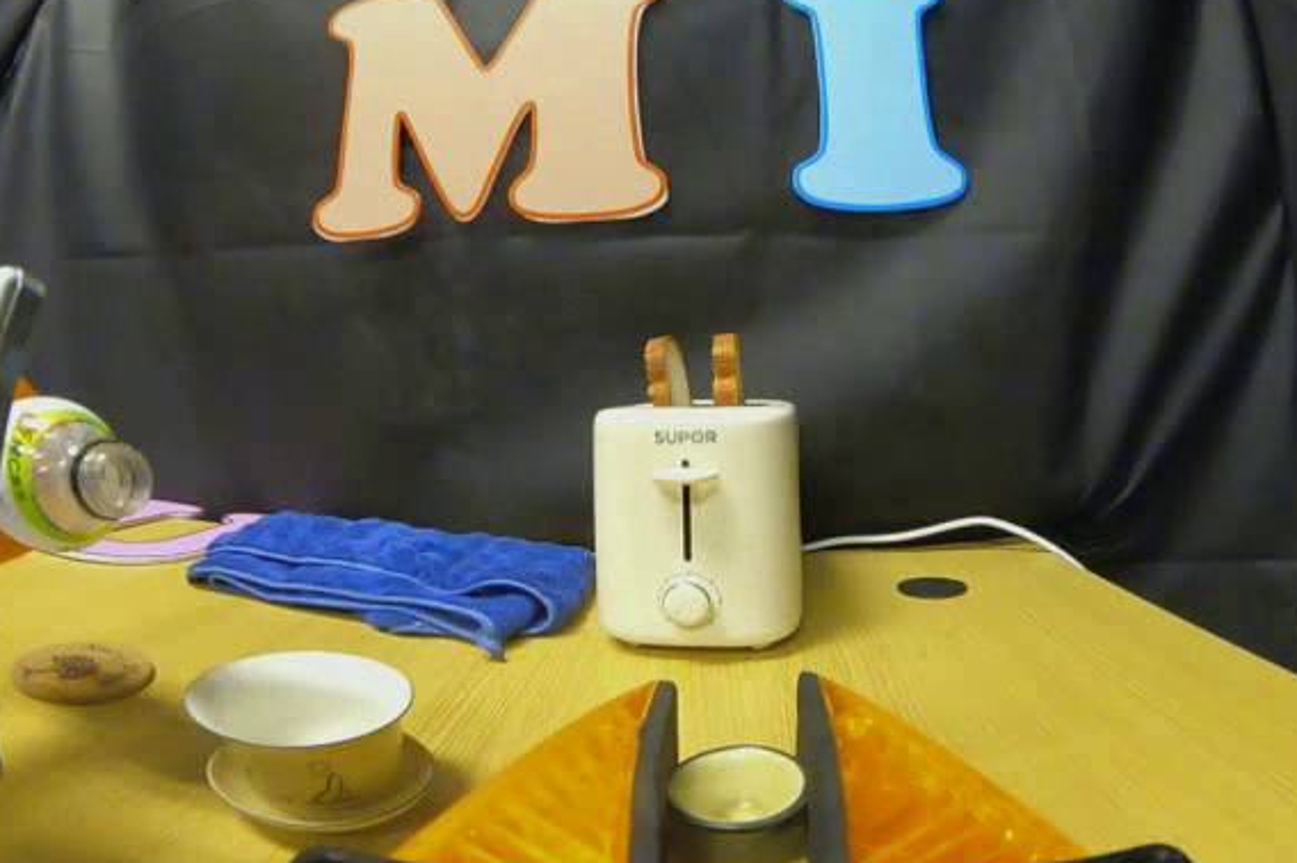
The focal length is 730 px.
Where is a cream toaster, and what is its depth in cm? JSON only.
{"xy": [699, 526], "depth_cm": 45.8}
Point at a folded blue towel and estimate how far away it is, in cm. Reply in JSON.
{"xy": [389, 569], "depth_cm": 52.6}
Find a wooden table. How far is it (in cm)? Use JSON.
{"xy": [1225, 763], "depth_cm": 23.7}
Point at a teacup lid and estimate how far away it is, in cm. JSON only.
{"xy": [738, 791], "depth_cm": 11.1}
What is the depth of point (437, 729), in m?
0.32
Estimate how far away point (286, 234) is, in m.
0.73
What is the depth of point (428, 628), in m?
0.46
